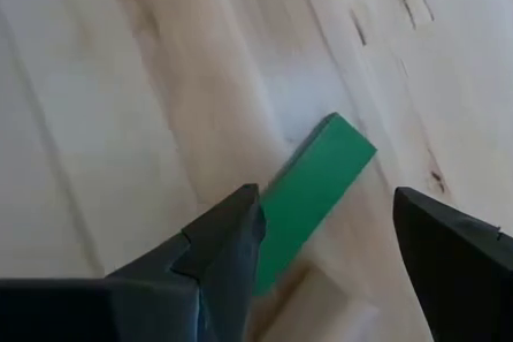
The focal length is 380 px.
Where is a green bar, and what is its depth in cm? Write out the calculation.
Location: (309, 196)
Edges: (270, 184), (320, 222)
Span in the image = sqrt((320 - 270)^2 + (222 - 184)^2) = 63 px
Real span: about 2.5 cm
Depth = focal length * real span / span in the image = 380 * 2.5 / 63 = 15.1 cm
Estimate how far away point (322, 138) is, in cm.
15.1
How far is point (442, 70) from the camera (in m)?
0.175
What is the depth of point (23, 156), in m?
0.147
